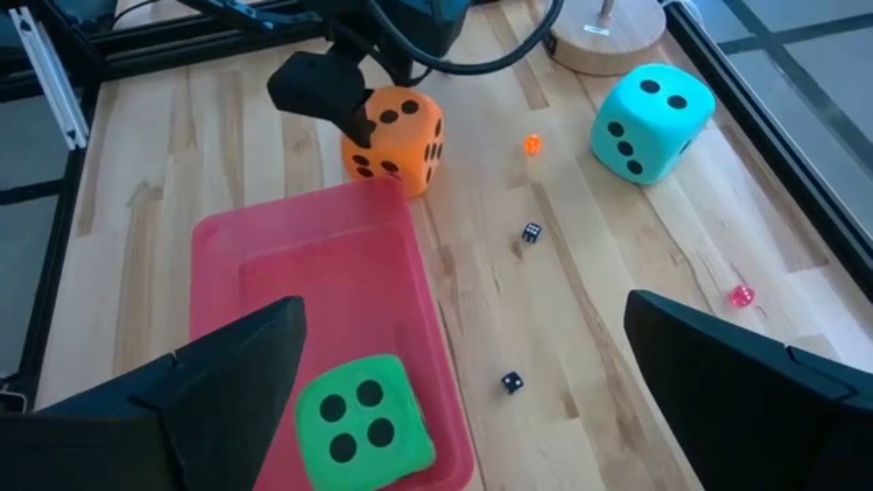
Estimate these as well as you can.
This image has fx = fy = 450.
Swinging the camera right or left: which one points it more at the teal die at (659, 104)?
right
Someone told to hand over the right one of the teal die at (659, 104) and the green die at (364, 442), as seen in this photo, gives the teal die at (659, 104). Was that wrong?
no
